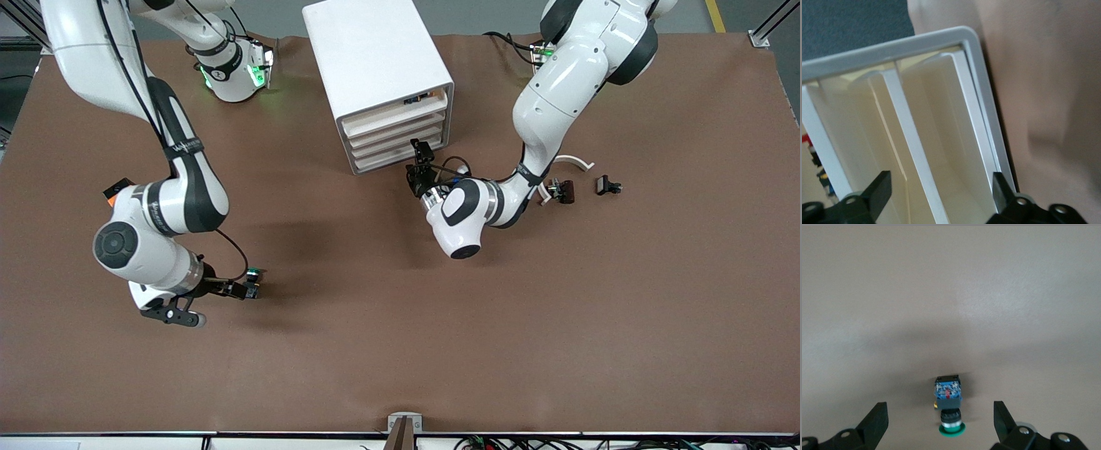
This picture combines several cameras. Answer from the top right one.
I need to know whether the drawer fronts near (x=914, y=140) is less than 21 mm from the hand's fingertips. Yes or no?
no
